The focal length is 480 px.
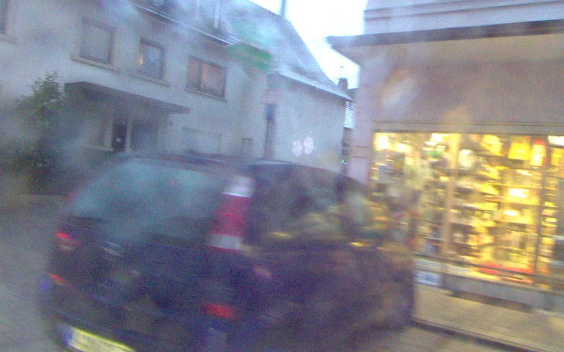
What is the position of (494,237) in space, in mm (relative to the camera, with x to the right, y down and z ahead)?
(4518, 1264, 9623)

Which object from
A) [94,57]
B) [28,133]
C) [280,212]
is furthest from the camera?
[94,57]

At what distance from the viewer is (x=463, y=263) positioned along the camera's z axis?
23.1ft

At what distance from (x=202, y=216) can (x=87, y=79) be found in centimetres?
1511

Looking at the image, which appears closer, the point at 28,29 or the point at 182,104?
the point at 28,29

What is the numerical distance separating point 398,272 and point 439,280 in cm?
306

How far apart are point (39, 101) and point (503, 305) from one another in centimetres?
1250

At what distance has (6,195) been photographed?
1319 centimetres

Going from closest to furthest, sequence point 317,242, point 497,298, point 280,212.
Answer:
1. point 280,212
2. point 317,242
3. point 497,298

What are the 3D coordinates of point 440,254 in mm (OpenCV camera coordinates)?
(2669, 1276, 7715)

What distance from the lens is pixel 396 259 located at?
4474 millimetres

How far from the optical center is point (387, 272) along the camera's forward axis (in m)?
4.30

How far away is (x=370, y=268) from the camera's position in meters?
3.91

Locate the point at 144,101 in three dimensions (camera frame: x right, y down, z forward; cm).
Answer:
(-444, -235, 1657)

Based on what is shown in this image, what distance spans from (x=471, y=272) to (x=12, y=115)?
13304 millimetres

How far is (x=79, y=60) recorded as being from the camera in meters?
16.2

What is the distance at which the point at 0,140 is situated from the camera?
43.3ft

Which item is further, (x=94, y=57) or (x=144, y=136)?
(x=144, y=136)

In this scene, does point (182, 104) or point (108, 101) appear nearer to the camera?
point (108, 101)

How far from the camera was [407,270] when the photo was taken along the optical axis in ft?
16.1

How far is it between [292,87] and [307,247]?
3.62m

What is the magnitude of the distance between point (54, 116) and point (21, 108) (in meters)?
0.79

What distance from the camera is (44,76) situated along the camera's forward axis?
51.2 feet
